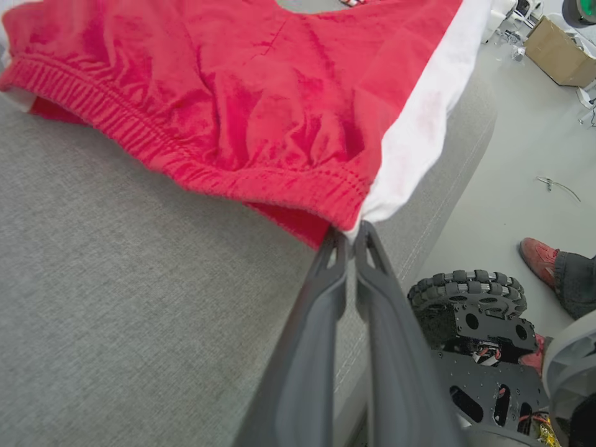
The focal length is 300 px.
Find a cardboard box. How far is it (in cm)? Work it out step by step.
Position in the image: (572, 67)
Edge pixels: (532, 30), (594, 79)
Span in pixels = sqrt((594 - 532)^2 + (79 - 30)^2) = 79 px
Actual span: about 50.5 cm
Distance from the camera = focal length * actual span / span in pixels = 300 * 50.5 / 79 = 191.8 cm
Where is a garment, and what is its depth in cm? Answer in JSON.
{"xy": [270, 103], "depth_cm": 17.4}
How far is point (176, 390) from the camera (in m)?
0.133
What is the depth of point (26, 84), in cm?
14.7
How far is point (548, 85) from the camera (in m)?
1.813
